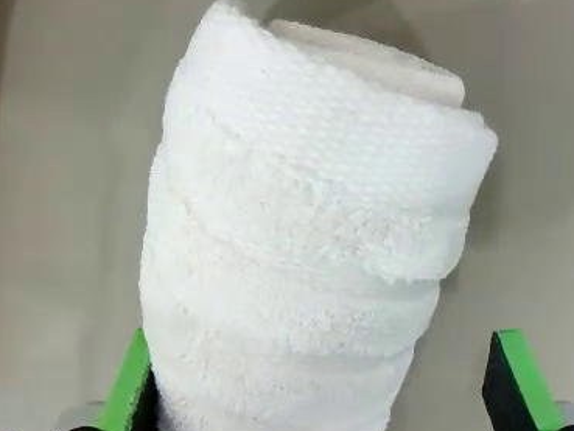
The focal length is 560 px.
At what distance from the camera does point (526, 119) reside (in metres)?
0.15

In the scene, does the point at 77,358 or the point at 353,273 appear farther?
the point at 77,358

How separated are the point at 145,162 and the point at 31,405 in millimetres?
141

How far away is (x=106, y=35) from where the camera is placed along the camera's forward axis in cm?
16.7

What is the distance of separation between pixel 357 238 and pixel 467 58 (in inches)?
3.11

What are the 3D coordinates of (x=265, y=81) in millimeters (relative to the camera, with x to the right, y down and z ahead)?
(-4, -22, 91)

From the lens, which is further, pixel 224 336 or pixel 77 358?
pixel 77 358

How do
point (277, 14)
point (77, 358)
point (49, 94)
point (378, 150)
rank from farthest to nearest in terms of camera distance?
point (77, 358) → point (49, 94) → point (277, 14) → point (378, 150)

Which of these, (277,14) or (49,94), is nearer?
(277,14)

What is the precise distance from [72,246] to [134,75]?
6.9 cm

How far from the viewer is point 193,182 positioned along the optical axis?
0.332 feet

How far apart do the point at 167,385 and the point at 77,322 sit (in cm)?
10.9

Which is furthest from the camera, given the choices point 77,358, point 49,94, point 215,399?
point 77,358

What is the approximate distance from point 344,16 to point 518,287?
99 millimetres

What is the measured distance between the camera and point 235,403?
0.363 feet

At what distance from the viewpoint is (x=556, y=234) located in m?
0.16

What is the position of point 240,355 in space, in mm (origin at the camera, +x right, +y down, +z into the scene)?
(-9, 27, 107)

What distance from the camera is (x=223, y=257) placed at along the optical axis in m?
0.10

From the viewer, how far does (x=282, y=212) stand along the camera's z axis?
96 mm

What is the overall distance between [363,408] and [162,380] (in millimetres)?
44

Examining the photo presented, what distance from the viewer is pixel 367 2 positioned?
14.8 cm

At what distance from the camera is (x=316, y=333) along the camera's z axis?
4.06 inches

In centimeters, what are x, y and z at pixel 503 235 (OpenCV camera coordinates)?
(6.5, 0.7, 16.2)
